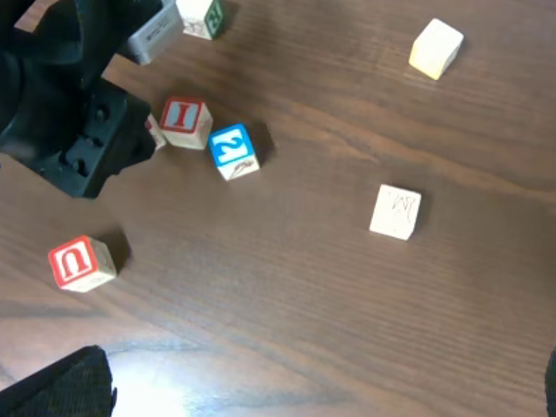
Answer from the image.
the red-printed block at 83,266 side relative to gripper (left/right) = left
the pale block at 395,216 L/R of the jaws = right
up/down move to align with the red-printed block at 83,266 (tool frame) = 3.7 inches down
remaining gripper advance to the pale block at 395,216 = 8.8 inches
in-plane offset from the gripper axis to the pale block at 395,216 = 2.0 inches right; 2.5 inches down
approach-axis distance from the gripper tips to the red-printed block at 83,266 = 8.0 inches
